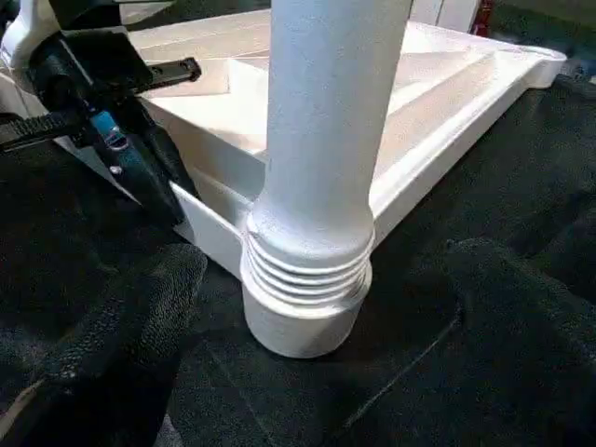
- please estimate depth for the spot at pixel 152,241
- 244 mm
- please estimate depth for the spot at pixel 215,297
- 219 mm
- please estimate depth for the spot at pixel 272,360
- 191 mm
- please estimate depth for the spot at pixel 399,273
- 242 mm
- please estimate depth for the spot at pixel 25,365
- 177 mm
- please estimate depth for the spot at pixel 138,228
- 252 mm
